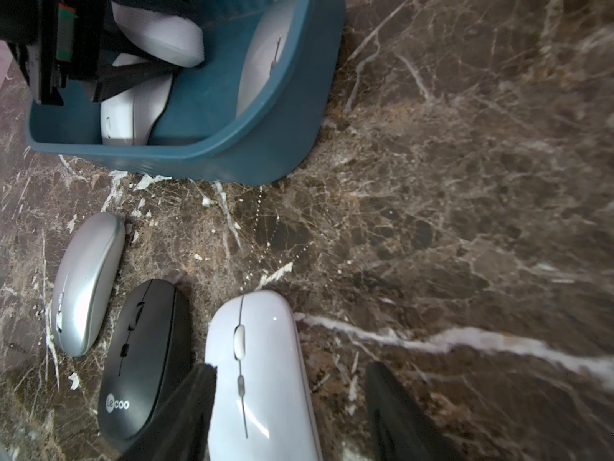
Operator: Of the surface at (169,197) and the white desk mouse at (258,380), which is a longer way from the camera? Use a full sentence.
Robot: Ranking the surface at (169,197) and the white desk mouse at (258,380) by depth, the farther comes out as the surface at (169,197).
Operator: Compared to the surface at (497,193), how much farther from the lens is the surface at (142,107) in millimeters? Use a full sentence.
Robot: Measured from the camera, the surface at (142,107) sits behind the surface at (497,193) by 89 mm.
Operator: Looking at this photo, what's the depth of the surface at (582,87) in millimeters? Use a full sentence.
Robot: The distance from the camera to the surface at (582,87) comes out to 122 mm.
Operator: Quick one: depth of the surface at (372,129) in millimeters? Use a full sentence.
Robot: The range from the camera to the surface at (372,129) is 153 mm.
